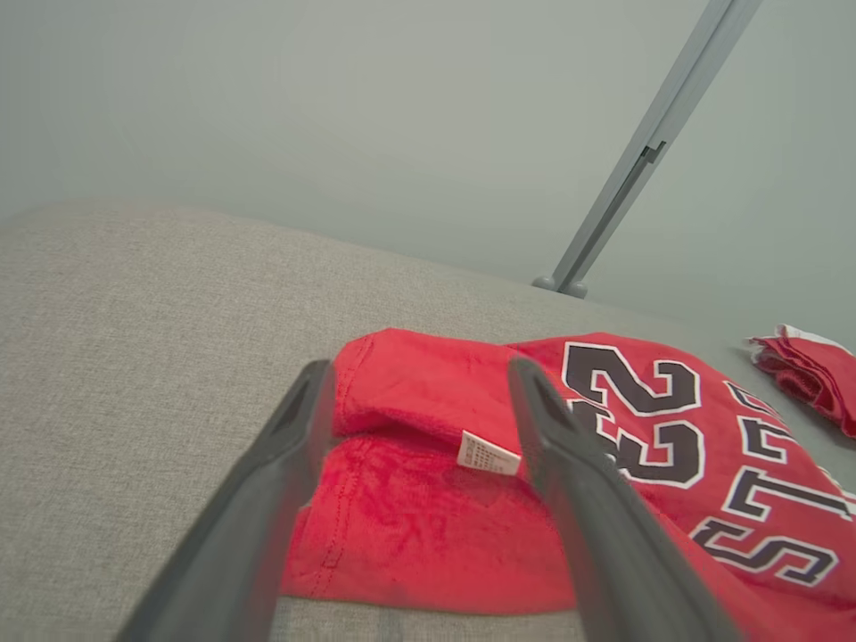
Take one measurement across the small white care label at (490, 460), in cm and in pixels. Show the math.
Physical span ~ 2.6 cm
Edge pixels: (460, 446), (515, 472)
Span in pixels = sqrt((515 - 460)**2 + (472 - 446)**2) = 61 px
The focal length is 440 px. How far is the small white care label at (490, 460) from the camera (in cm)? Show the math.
Distance = focal length * physical span / span in pixels = 440 * 2.6 / 61 = 18.8 cm
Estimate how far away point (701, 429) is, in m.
0.234
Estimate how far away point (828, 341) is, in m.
0.473
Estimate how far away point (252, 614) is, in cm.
6.1
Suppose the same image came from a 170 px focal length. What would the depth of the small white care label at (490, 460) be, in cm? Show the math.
Distance = focal length * physical span / span in pixels = 170 * 2.6 / 61 = 7.2 cm
